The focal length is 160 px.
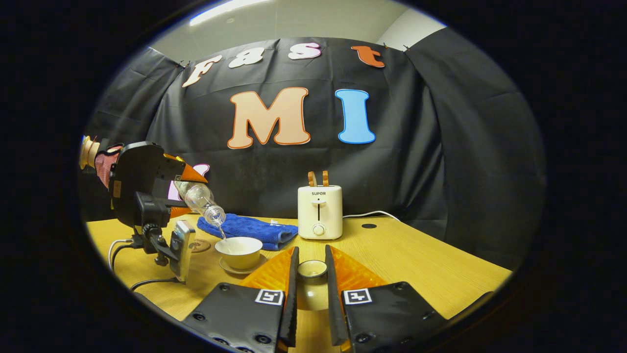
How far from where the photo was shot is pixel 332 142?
0.655 meters

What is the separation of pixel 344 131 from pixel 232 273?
67.5 centimetres

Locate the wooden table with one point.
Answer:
(416, 264)

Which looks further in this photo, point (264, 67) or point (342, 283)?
point (264, 67)

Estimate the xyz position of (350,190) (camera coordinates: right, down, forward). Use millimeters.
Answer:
(156, 46, 652)

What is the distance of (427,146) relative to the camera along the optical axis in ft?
1.795

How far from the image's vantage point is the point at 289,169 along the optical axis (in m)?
0.679

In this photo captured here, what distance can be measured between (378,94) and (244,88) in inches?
27.74

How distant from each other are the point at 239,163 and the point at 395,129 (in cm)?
74.0

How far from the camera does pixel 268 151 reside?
2.186ft

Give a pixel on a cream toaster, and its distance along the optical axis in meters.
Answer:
[320, 212], 0.411 meters

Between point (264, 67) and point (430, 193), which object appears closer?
point (430, 193)

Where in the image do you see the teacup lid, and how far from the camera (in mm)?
(312, 269), 108 mm

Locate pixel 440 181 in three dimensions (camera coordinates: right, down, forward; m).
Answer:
(0.551, 0.002, 0.525)

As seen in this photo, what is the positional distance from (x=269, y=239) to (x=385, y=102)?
80.6 cm

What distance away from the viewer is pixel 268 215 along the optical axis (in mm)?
708

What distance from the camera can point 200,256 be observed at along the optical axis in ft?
0.827

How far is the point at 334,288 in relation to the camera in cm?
6.8

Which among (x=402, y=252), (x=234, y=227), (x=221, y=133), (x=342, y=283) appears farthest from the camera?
(x=221, y=133)

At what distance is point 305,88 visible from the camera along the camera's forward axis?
2.126ft
